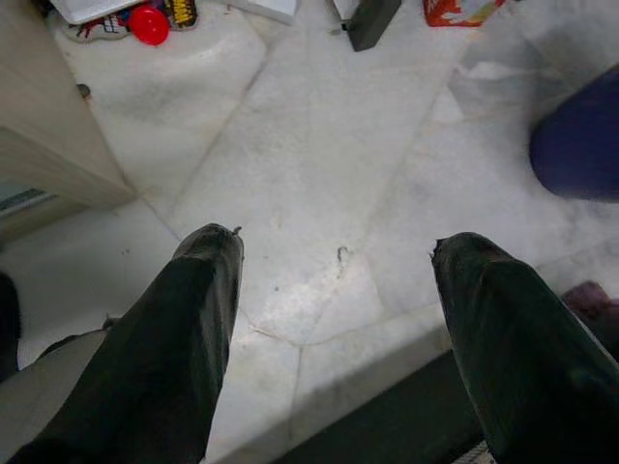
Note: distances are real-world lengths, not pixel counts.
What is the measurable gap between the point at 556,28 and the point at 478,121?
0.936 ft

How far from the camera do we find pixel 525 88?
0.74m

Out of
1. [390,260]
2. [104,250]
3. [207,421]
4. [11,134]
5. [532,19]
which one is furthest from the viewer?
[532,19]

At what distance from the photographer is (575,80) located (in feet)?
2.59

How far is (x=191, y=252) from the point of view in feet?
0.26

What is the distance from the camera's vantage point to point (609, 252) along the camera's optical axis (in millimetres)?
778

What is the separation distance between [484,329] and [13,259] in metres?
0.67

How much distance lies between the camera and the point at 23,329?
1.846 feet

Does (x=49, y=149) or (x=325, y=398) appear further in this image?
(x=325, y=398)

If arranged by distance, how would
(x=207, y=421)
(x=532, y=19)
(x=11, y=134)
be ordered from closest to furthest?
1. (x=207, y=421)
2. (x=11, y=134)
3. (x=532, y=19)

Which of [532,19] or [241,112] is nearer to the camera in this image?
[241,112]

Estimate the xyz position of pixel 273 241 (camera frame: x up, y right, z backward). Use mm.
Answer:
(-20, -59, -632)

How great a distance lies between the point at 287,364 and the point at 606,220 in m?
0.69

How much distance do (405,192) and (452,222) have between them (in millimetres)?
103

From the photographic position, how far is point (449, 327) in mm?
95

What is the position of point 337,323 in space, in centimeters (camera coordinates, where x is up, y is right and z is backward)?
(-15.8, 4.5, -65.2)

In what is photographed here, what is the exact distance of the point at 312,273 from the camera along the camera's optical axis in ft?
2.11

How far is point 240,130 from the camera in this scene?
0.62 meters

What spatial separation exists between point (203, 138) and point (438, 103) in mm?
413

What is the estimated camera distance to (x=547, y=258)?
73.9cm

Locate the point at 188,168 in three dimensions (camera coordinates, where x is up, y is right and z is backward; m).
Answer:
(0.094, -0.190, -0.608)

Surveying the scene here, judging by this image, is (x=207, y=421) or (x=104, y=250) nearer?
(x=207, y=421)

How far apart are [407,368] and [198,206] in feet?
1.46
